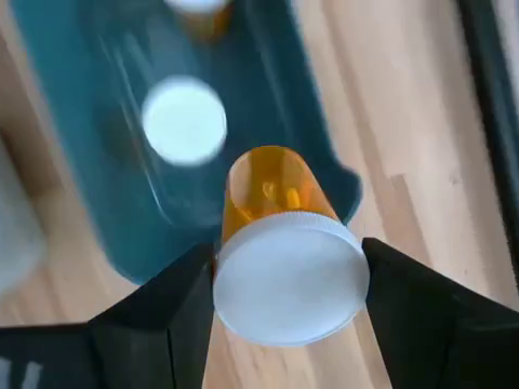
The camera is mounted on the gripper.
Operator: Looking at the white cap at (291,282), how wide is it?
Robot: approximately 42 millimetres
Operator: Find the depth of the white cap at (291,282).
Robot: approximately 97 millimetres
